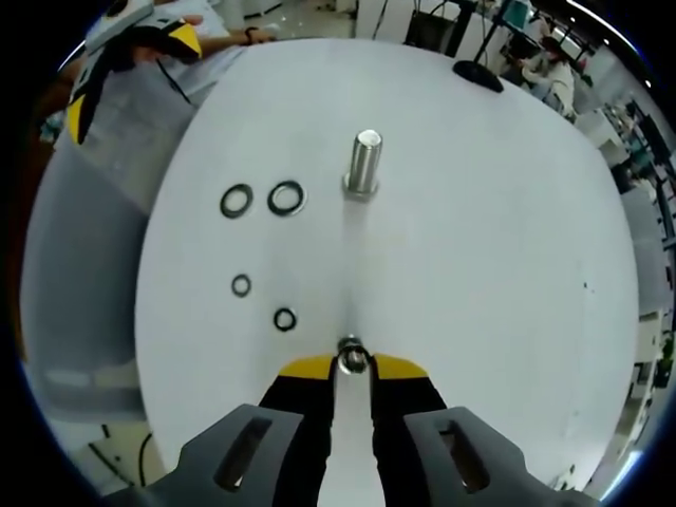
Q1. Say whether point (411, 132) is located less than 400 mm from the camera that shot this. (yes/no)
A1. Yes

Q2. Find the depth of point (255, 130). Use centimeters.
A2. Around 20.6 cm

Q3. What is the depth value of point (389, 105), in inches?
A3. Around 8.8 in

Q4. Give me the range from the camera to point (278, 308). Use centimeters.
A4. Around 16.5 cm

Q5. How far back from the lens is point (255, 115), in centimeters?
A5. Around 21.3 cm

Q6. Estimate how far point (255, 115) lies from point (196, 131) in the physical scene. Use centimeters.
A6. Around 8.4 cm

